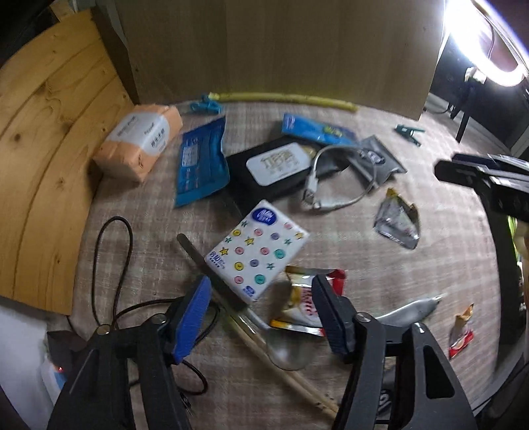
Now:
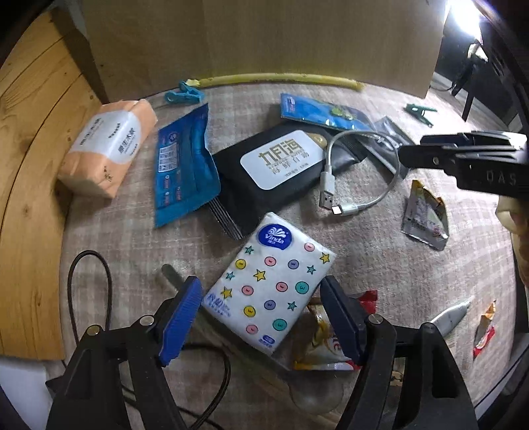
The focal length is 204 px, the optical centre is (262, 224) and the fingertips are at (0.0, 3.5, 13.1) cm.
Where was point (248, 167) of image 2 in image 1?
[252, 169]
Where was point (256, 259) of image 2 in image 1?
[248, 230]
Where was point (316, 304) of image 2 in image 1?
[293, 273]
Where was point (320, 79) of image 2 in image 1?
[320, 102]
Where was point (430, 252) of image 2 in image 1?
[401, 248]
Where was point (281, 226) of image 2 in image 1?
[269, 209]
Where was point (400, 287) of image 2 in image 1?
[368, 273]
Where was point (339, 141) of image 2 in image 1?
[326, 153]
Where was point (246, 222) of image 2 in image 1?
[246, 208]
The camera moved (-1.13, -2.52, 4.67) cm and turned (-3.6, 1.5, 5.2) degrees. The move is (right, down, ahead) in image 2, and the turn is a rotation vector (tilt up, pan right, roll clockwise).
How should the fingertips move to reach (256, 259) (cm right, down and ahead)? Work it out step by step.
Match in image 1: (248, 230)
Lens distortion: small
With the camera's turn undone = (248, 230) rotated by (3.6, -1.5, -5.2) degrees = (243, 219)
Shift in y = 219 − 259 = -40 px
Pixels from centre = 219 − 224 = -5 px
Depth = (focal length × move down − pixels from centre × move ahead) / shift = (204 × (-2.52) − (-5) × 4.67) / (-40) = (-514.08 − (-23.35)) / (-40) = -490.73 / (-40) = 12.3 cm
Right of the camera = (x − centre x) × depth / focal length = (256 − 262) × 12.3 / 204 = -0.4 cm
Down from the camera = (y − centre y) × depth / focal length = (259 − 224) × 12.3 / 204 = 2.1 cm
From the fingertips = (right, down, depth) − fingertips = (-0.4, 2.1, 12.3) − (0.0, 3.5, 13.1) = (-0.4, -1.4, -0.8) cm
Would closing now pinch that exact spot? maybe
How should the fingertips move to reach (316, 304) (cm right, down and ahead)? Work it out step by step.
Match in image 1: (293, 273)
Lens distortion: too large to triangulate
Depth ≈ 12.5 cm
Right of the camera ≈ 3.6 cm
Down from the camera ≈ 5.3 cm
From the fingertips = (right, down, depth) − fingertips = (3.6, 5.3, 12.5) − (0.0, 3.5, 13.1) = (3.6, 1.8, -0.6) cm
Would closing now pinch that exact spot? maybe
